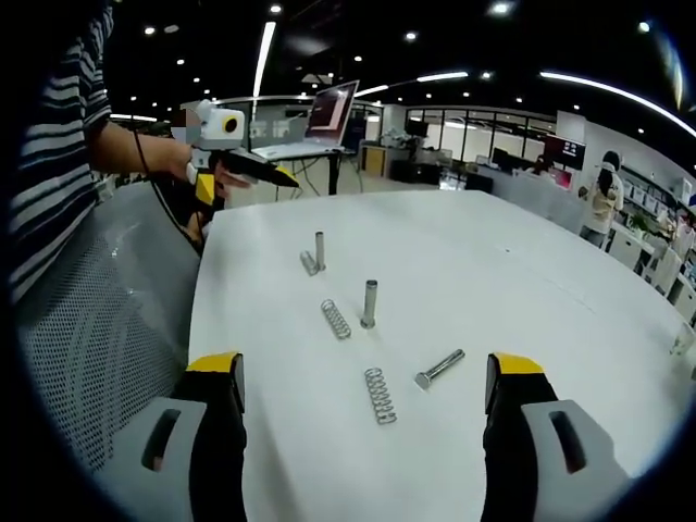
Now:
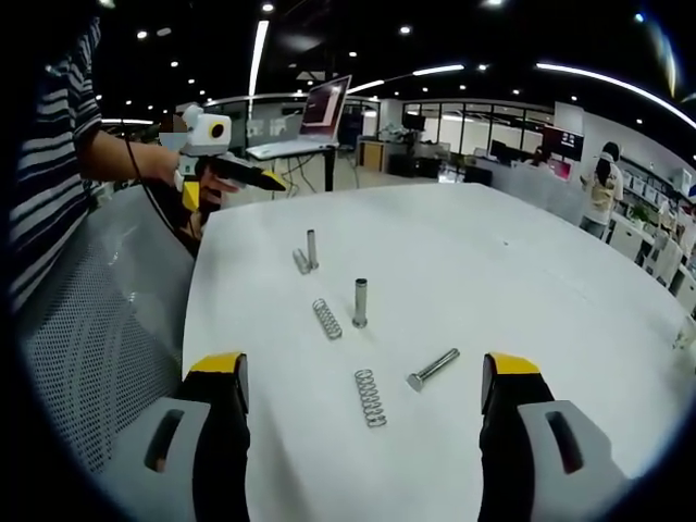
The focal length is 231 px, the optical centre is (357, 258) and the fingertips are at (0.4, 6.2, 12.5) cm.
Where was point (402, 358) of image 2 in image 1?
[409, 358]
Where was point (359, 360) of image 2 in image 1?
[367, 360]
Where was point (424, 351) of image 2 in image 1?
[429, 352]
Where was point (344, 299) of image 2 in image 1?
[352, 301]
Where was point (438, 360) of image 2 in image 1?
[444, 360]
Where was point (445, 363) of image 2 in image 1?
[451, 363]
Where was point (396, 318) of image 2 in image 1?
[403, 319]
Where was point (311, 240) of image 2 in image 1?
[320, 242]
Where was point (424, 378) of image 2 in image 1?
[432, 377]
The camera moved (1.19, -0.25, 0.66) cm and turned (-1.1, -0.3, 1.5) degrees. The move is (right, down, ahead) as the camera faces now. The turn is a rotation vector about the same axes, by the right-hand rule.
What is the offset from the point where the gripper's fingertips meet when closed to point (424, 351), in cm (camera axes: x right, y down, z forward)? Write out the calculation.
Same point in image 1: (429, 352)
Lens distortion: small
Without the rotation = (429, 352) rotated by (1.1, 0.3, -1.5) degrees = (432, 345)
Shift in x = 432 - 424 = 8 px, too small to triangulate
Estimated depth ≈ 21.2 cm
Right of the camera ≈ 6.8 cm
Down from the camera ≈ 9.4 cm
Offset = (right, down, depth) - fingertips = (6.8, 9.4, 21.2) - (0.4, 6.2, 12.5) = (6.4, 3.2, 8.7) cm
Between the fingers? no
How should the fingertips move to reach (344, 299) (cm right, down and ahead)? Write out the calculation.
Same point in image 1: (352, 301)
Lens distortion: small
Without the rotation = (352, 301) rotated by (1.1, 0.3, -1.5) degrees = (354, 297)
Shift in x = 354 - 344 = 10 px
Pixels from centre = 354 - 357 = -3 px
Depth = (focal length × move right - pixels from centre × move ahead) / shift = (231 × 1.19 - (-3) × 0.66) / 10 = (274.89 - (-1.98)) / 10 = 276.87 / 10 = 27.7 cm
Right of the camera = (x - centre x) × depth / focal length = (344 - 357) × 27.7 / 231 = -1.6 cm
Down from the camera = (y - centre y) × depth / focal length = (299 - 258) × 27.7 / 231 = 4.9 cm
Offset = (right, down, depth) - fingertips = (-1.6, 4.9, 27.7) - (0.4, 6.2, 12.5) = (-2.0, -1.3, 15.2) cm
Between the fingers? no
